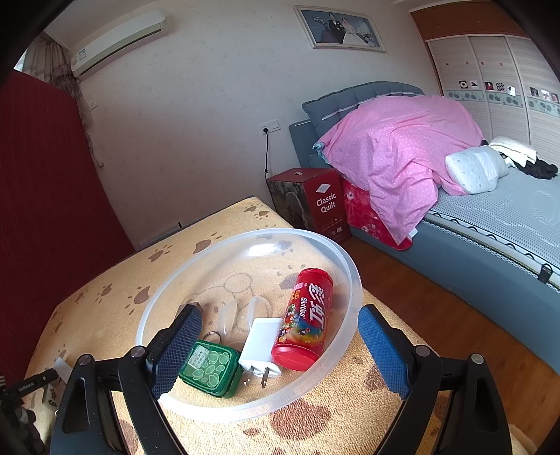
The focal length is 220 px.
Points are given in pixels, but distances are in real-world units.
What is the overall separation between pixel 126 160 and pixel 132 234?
1.912 ft

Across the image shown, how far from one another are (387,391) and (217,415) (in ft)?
0.35

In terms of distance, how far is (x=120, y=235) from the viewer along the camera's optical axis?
1.25 metres

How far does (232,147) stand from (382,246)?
1.25 meters

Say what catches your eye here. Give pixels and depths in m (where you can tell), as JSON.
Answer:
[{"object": "clear bowl", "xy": [350, 266]}, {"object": "red can", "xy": [308, 315], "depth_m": 0.147}]

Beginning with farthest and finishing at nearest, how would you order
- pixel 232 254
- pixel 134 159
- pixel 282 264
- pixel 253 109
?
pixel 253 109 > pixel 134 159 > pixel 232 254 > pixel 282 264

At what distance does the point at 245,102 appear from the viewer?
1.37m

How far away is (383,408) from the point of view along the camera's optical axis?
0.321ft

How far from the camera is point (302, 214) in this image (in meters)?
1.37

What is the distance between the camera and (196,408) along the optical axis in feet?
0.32

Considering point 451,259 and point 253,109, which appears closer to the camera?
point 451,259

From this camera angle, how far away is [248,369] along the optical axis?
0.14 m

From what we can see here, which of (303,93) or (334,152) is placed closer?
(334,152)

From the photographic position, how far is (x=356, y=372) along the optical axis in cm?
12.8

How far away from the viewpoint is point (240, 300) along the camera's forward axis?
0.743 ft

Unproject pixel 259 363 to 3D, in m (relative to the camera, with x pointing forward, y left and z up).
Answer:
(0.136, 0.015, -0.082)

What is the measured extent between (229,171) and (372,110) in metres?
1.11

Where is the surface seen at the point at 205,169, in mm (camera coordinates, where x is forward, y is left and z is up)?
(1463, 557, 576)
